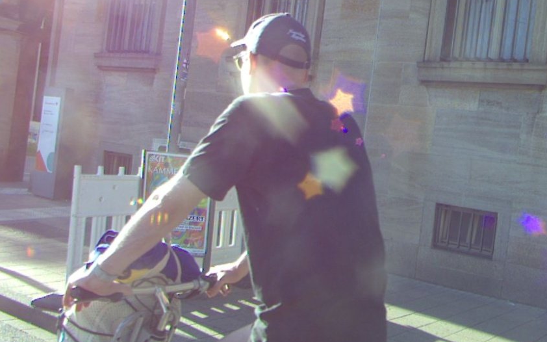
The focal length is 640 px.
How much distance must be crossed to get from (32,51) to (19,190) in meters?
3.66

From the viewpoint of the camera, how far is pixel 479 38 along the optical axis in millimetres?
7346

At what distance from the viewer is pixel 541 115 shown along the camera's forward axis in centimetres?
668

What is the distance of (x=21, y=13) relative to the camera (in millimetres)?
15571

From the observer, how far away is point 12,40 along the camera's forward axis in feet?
50.8

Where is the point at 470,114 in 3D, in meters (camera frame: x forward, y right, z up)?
(7.31, 2.32, 0.65)

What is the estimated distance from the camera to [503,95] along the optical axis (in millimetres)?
7014

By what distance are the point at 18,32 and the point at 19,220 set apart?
6.45 metres

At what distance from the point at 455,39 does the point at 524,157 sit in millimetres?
1693

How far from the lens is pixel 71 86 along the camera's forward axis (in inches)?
509

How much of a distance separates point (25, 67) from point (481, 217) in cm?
1202

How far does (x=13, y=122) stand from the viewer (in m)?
15.9

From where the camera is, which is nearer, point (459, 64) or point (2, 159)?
point (459, 64)

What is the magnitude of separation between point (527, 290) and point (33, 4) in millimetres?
13199

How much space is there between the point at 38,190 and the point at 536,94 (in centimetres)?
923

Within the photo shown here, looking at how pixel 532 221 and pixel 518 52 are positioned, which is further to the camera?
pixel 518 52

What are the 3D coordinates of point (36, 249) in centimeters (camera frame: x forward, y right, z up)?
(830, -270, -90)

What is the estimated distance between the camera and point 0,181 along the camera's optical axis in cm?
1565

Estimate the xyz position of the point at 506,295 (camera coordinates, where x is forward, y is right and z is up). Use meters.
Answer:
(6.75, 2.58, -1.33)

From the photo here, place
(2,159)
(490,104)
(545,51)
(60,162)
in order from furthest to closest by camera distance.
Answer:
(2,159)
(60,162)
(490,104)
(545,51)

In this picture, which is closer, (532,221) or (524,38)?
(532,221)

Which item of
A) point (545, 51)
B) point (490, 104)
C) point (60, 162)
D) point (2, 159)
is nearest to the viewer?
point (545, 51)

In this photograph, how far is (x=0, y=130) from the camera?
15.6m
